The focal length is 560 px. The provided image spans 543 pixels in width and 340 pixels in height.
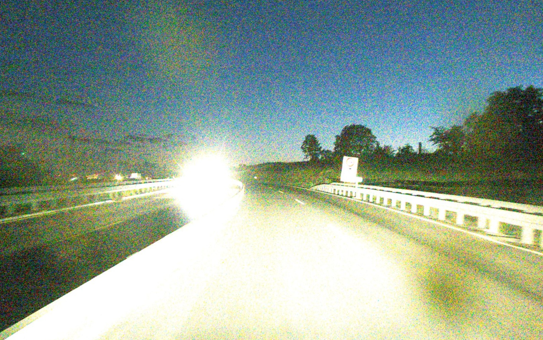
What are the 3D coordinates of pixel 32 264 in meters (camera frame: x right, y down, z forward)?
(-4.08, 1.54, 9.81)

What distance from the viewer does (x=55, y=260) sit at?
33.2ft

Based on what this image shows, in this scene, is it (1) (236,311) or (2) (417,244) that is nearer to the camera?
(1) (236,311)

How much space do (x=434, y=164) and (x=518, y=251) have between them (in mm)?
41606

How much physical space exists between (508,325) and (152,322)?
3728mm

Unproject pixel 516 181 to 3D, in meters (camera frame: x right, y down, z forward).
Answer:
(22.03, 1.02, 49.70)

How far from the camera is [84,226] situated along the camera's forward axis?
16540 millimetres

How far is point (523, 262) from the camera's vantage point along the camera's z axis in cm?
1007

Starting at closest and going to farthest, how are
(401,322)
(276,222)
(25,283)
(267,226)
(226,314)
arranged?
(401,322), (226,314), (25,283), (267,226), (276,222)

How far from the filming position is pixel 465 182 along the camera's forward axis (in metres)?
43.3

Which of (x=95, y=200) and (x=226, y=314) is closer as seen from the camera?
(x=226, y=314)

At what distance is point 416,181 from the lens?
49593 millimetres

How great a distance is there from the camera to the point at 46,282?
26.7 ft

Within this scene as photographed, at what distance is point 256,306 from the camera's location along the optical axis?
661 cm

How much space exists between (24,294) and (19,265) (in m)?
2.44

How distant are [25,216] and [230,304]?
574 inches

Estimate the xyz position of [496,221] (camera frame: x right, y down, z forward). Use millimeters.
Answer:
(6510, 1429, 16049)

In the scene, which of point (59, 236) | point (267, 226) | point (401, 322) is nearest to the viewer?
point (401, 322)

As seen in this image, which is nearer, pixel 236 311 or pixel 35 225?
pixel 236 311

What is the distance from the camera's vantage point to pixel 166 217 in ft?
65.7

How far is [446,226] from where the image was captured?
1726 centimetres

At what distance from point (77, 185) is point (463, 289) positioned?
2179cm

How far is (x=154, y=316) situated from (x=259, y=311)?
3.81 feet
